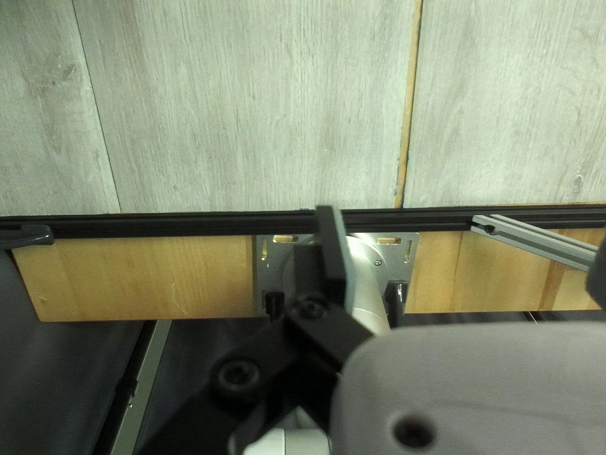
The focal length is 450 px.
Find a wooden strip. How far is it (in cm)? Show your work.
Location: (164, 277)
Edges: (23, 281), (252, 276)
Size in pixels = √((252 - 23)² + (281 - 276)²) = 229 px
Physical size ≈ 28.4 cm
Distance from the camera = focal length · physical size / size in pixels = 450 · 28.4 / 229 = 55.8 cm
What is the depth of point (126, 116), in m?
0.457
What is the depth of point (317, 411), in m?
0.107
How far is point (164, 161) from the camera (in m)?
0.480
